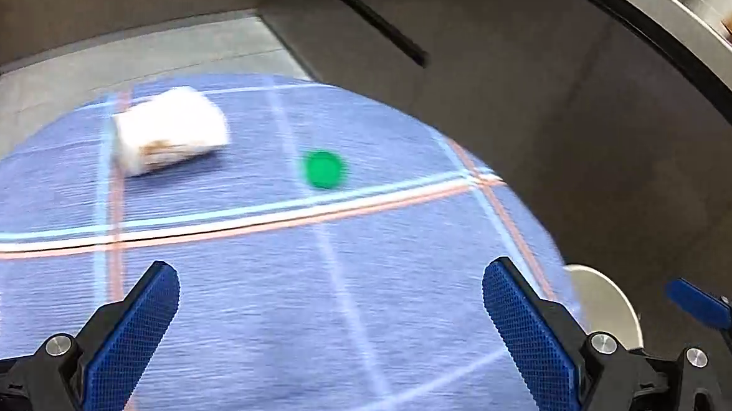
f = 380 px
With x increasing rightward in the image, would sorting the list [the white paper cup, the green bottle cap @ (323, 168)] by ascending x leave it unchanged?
Yes.
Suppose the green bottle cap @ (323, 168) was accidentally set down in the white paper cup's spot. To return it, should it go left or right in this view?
Right.
